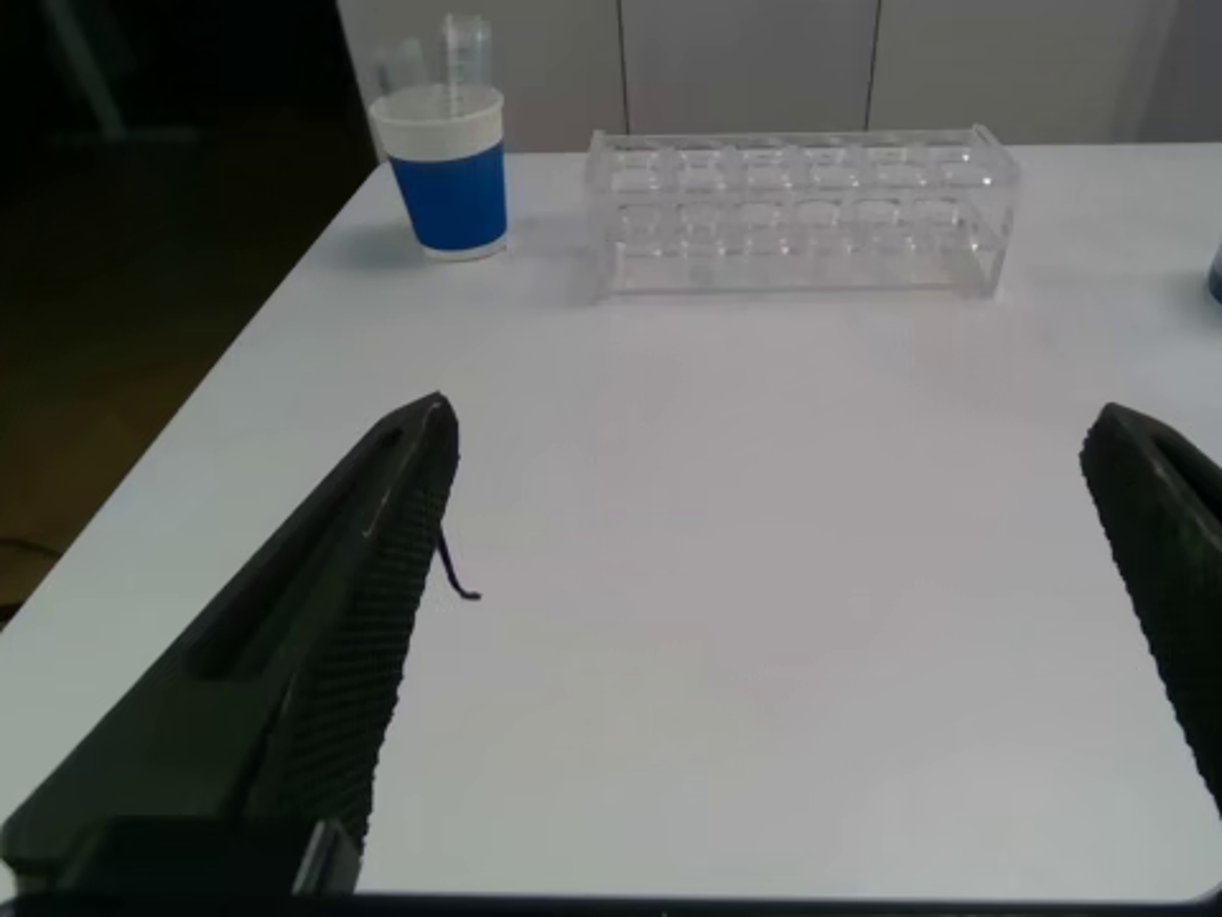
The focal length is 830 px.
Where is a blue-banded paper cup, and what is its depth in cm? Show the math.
Location: (439, 128)
Opposite edges: (436, 85), (440, 258)
Span in pixels = √((440 - 436)² + (258 - 85)²) = 173 px
Actual span ≈ 10.2 cm
Distance = focal length · actual span / span in pixels = 830 · 10.2 / 173 = 48.9 cm
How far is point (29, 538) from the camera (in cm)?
140.6
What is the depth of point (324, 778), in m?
0.078
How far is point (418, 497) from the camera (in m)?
0.105
